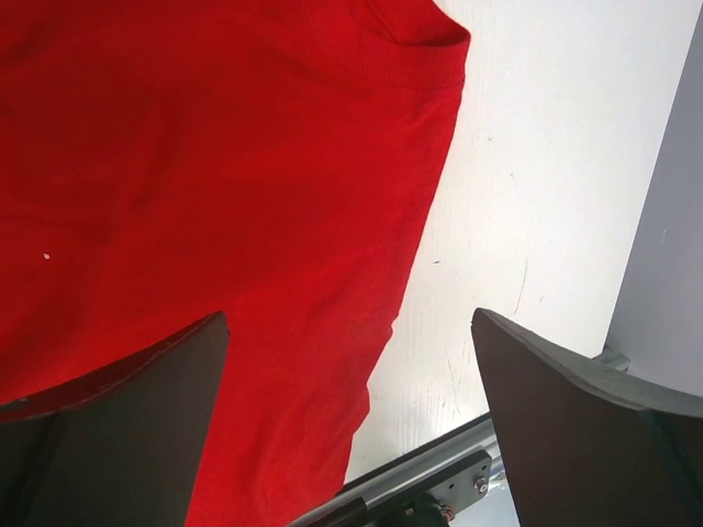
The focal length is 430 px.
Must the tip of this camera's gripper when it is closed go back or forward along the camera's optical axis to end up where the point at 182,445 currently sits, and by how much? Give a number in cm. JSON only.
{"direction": "back", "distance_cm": 3.9}

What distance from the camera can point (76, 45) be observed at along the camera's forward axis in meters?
0.15

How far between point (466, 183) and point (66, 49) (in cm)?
21.3

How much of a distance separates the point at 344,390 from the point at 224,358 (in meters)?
0.16

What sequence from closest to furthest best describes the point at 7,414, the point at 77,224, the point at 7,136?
the point at 7,414 → the point at 7,136 → the point at 77,224

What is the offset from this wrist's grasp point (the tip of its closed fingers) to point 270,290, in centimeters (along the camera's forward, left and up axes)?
(8.5, 4.4, 0.6)

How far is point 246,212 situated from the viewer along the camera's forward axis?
0.693 feet

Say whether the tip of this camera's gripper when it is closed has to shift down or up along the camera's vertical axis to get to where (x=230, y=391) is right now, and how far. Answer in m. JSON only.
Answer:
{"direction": "down", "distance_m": 0.053}

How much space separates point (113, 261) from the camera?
7.51 inches

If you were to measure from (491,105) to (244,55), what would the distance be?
0.15 meters

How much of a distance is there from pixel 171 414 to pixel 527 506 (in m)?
0.09

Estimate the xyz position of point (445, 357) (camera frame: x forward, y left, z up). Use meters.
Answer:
(0.337, -0.073, -0.069)

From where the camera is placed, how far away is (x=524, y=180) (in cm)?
29.4

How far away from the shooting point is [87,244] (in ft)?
0.60

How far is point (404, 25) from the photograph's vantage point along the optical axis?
0.21 metres

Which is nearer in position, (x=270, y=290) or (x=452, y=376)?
(x=270, y=290)

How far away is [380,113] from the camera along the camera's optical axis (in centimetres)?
21.9

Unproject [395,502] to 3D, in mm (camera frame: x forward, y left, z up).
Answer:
(387, -39, -212)

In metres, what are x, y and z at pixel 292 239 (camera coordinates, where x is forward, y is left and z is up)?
(0.229, 0.032, 0.016)

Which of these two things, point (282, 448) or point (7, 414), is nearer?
point (7, 414)

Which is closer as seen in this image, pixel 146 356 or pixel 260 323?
pixel 146 356

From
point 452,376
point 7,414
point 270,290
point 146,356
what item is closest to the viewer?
point 7,414

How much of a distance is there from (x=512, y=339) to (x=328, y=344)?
6.59 inches

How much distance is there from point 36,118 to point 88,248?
0.05m

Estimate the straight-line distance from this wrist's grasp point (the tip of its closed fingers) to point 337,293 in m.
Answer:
0.11

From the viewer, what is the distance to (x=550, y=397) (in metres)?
0.09

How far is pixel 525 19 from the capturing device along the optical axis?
0.24m
